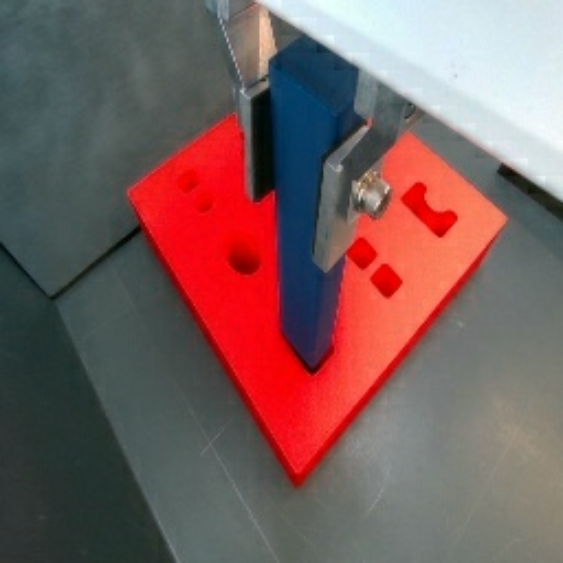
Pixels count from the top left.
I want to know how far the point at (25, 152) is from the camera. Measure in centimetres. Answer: The point at (25, 152) sits 29 centimetres from the camera.
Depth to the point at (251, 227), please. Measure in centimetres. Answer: The camera is separated from the point at (251, 227) by 28 centimetres.
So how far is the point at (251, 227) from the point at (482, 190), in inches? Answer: Measured in 3D, the distance from the point at (251, 227) to the point at (482, 190) is 10 inches.
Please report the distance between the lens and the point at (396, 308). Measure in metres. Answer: In this image, the depth of the point at (396, 308) is roughly 0.25 metres.
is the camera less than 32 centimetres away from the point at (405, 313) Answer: yes
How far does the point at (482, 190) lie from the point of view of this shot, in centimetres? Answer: Along the camera's viewing axis, the point at (482, 190) is 36 centimetres out.
